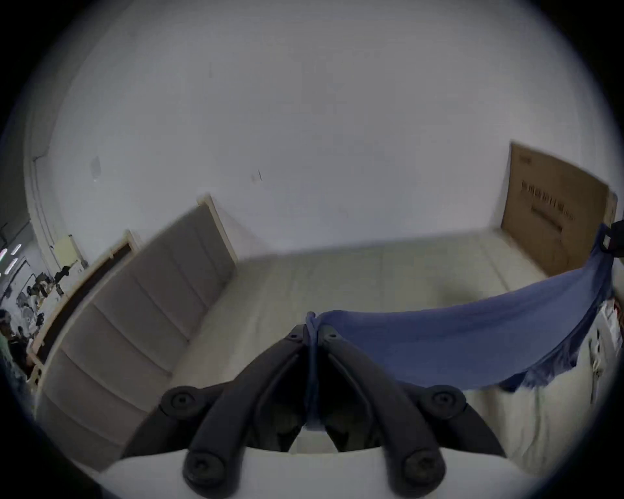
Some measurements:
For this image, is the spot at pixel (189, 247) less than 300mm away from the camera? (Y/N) N
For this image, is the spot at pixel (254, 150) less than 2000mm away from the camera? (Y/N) Y
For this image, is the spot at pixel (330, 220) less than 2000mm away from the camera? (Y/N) Y
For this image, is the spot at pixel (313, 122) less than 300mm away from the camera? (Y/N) N
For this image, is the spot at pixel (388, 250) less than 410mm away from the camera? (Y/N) N
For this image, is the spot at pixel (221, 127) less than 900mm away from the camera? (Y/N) Y
